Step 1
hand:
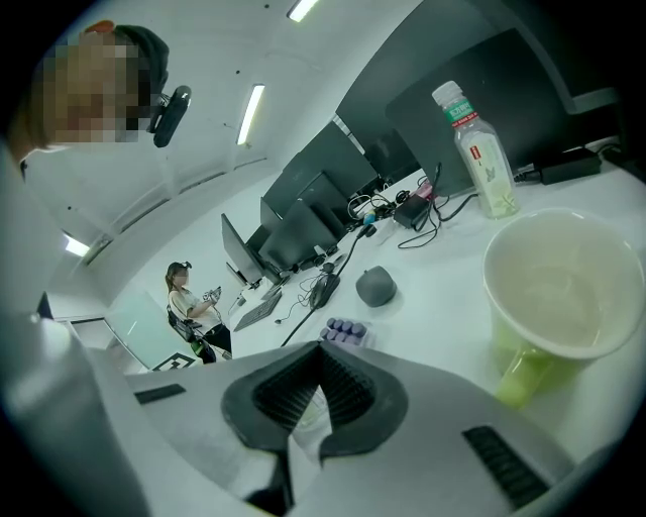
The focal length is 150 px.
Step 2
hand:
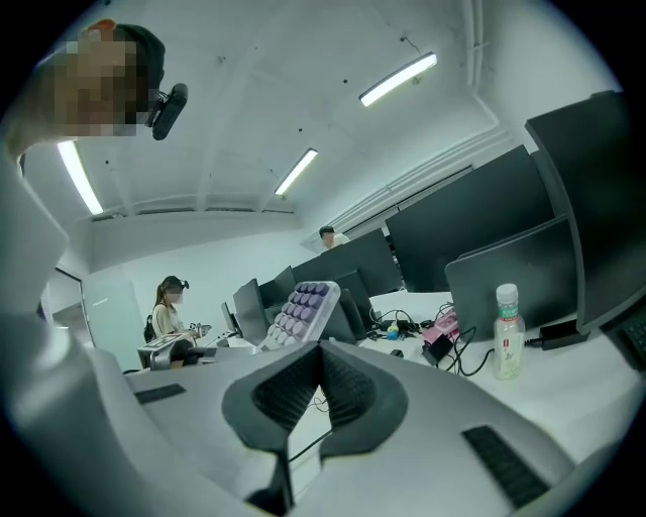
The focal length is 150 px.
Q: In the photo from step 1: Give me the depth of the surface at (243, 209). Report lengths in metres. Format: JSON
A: {"estimate_m": 3.12}
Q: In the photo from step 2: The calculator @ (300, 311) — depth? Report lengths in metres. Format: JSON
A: {"estimate_m": 0.19}
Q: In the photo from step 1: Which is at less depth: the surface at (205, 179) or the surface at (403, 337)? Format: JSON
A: {"estimate": "surface at (403, 337)"}
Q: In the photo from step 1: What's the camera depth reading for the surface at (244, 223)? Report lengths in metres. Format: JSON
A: {"estimate_m": 3.08}
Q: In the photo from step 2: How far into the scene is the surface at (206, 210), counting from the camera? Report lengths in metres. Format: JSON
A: {"estimate_m": 2.99}
